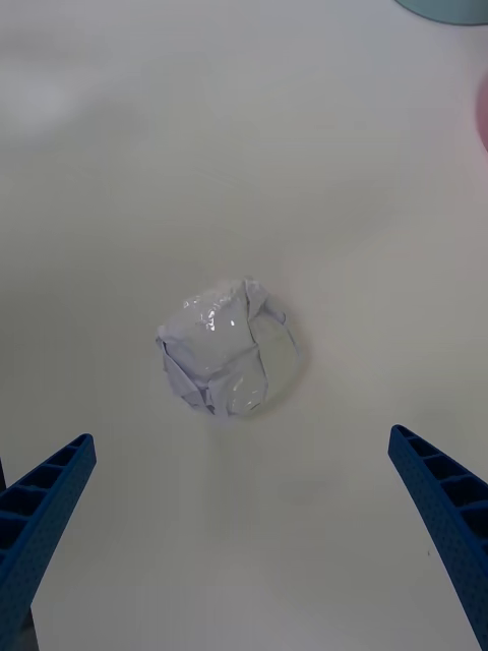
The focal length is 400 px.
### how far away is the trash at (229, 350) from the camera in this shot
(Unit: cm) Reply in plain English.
The depth of the trash at (229, 350) is 20.0 centimeters.

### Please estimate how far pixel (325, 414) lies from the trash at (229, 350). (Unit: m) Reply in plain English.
The Euclidean distance from pixel (325, 414) to the trash at (229, 350) measures 0.090 meters.

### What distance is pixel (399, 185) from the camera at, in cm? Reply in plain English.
Looking through the camera, pixel (399, 185) is about 28.2 centimeters away.

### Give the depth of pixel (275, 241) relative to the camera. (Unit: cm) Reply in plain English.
Relative to the camera, pixel (275, 241) sits at a depth of 28.1 centimeters.

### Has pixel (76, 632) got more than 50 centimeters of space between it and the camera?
no

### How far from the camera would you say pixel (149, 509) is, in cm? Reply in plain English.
Pixel (149, 509) appears at a camera distance of 24.8 centimeters.

